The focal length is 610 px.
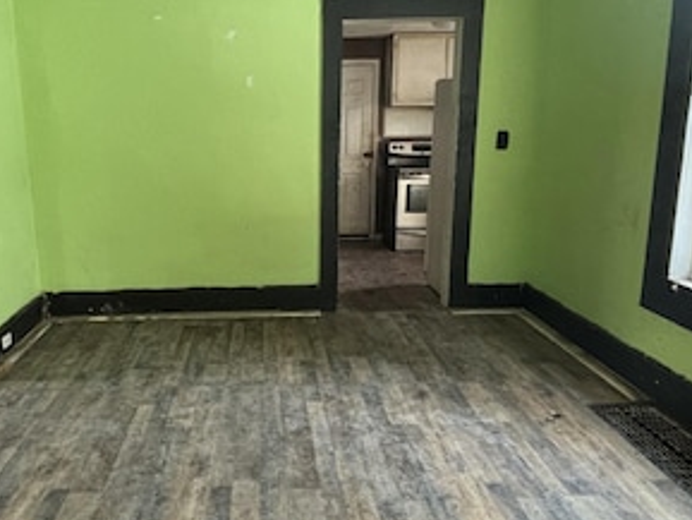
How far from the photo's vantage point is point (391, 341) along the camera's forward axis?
12.6ft

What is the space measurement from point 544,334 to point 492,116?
57.4 inches

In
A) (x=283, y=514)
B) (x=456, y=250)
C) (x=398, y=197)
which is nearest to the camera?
(x=283, y=514)

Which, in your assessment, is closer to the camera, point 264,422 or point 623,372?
point 264,422

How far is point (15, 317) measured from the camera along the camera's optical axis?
351 cm

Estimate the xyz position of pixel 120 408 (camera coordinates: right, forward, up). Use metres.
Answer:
(-1.10, 2.79, -0.71)

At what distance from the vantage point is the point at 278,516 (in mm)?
2110

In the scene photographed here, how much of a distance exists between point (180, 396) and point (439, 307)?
86.1 inches

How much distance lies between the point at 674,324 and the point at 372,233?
434 cm

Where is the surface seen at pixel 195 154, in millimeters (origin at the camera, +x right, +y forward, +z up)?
(-1046, 3969, 711)

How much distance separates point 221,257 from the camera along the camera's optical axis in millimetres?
4159

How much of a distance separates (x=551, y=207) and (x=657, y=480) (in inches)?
79.4

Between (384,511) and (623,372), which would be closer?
(384,511)

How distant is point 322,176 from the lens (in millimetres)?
4148

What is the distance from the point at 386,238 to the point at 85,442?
15.2 ft

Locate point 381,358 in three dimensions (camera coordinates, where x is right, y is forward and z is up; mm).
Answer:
(167, 3572, -562)

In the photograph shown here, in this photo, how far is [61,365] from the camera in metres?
3.26

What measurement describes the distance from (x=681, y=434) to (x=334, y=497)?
1564mm

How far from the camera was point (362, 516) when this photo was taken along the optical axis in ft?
7.06

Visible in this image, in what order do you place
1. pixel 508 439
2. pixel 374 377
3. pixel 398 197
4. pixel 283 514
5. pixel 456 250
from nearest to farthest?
pixel 283 514 → pixel 508 439 → pixel 374 377 → pixel 456 250 → pixel 398 197

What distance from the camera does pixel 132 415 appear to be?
273cm

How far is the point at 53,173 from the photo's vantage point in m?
3.84

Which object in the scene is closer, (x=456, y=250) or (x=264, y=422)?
(x=264, y=422)
